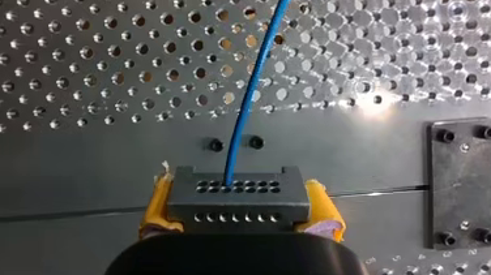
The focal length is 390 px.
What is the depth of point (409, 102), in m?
0.294
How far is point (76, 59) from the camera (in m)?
0.286
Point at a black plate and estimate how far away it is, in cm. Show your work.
Pixel: (464, 185)
Endpoints: (460, 119), (460, 248)
Span in the image = 248 − 119 = 129 px
True span ≈ 10.0 cm
Depth = focal length × true span / span in the image = 390 × 10.0 / 129 = 30.2 cm
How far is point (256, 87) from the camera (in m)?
0.291
